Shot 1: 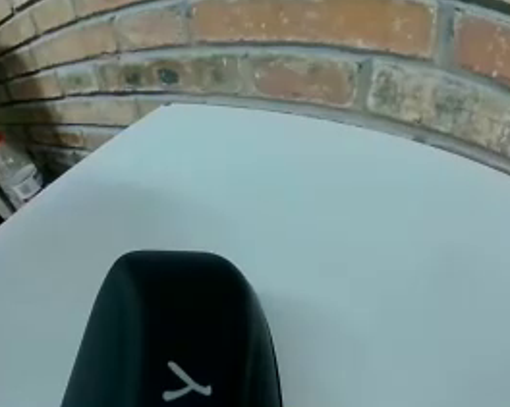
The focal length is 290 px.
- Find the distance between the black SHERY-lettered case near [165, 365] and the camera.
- approximately 7.7 centimeters
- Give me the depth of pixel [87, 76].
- approximately 41.9 centimeters
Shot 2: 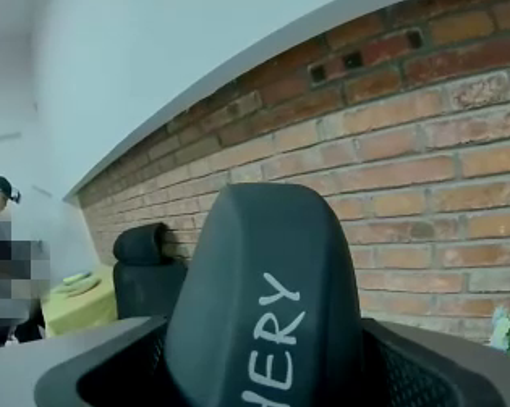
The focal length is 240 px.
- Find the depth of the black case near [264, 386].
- approximately 6.3 centimeters
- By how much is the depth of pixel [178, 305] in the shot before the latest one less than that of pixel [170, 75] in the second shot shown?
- 43.2 centimeters
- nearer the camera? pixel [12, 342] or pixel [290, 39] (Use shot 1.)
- pixel [12, 342]
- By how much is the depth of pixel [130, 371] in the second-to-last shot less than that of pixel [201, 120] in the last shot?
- 63.6 centimeters
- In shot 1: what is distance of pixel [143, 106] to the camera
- approximately 41.5 centimeters
